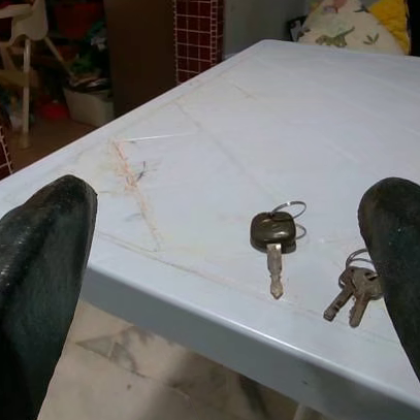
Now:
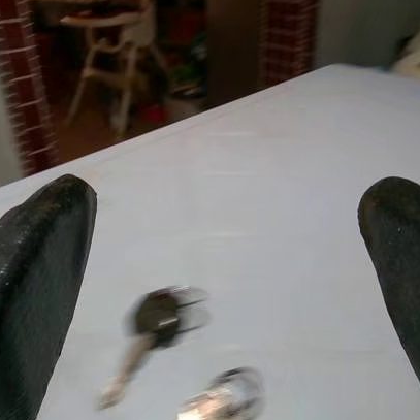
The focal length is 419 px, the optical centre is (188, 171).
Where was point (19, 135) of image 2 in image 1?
out of view
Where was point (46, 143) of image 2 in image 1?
out of view
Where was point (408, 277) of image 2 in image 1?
on the gripper
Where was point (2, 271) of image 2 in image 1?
on the gripper
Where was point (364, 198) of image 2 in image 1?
on the gripper
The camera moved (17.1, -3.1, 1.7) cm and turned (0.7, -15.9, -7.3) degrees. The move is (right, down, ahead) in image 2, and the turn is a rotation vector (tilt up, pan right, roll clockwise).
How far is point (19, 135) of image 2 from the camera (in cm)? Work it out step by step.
Match in image 1: out of view, so can't triangulate
Depth by eye ≈ 83.7 cm
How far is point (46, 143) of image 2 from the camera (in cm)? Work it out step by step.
Match in image 1: out of view, so can't triangulate
Depth by eye ≈ 86.7 cm
